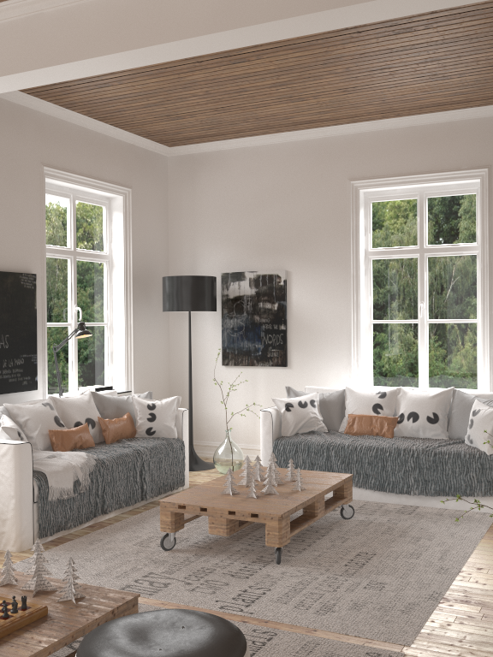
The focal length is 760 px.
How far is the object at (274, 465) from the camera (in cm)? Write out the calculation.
Edges: (271, 452), (279, 478)
True span ≈ 17.8 cm
Span in pixels = √((279 − 271)² + (478 − 452)²) = 27 px
Depth = focal length × true span ÷ span in pixels = 760 × 17.8 ÷ 27 = 501.0 cm
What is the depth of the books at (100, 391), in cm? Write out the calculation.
Edges: (79, 391), (117, 391)
True span ≈ 33.4 cm
Span in pixels = 117 − 79 = 38 px
Depth = focal length × true span ÷ span in pixels = 760 × 33.4 ÷ 38 = 668.0 cm
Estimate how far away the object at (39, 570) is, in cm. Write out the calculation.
Edges: (37, 540), (55, 591)
True span ≈ 20.9 cm
Span in pixels = √((55 − 37)² + (591 − 540)²) = 54 px
Depth = focal length × true span ÷ span in pixels = 760 × 20.9 ÷ 54 = 294.1 cm
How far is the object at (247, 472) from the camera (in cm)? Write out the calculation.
Edges: (248, 455), (248, 486)
True span ≈ 19.8 cm
Span in pixels = 486 − 455 = 31 px
Depth = focal length × true span ÷ span in pixels = 760 × 19.8 ÷ 31 = 485.4 cm
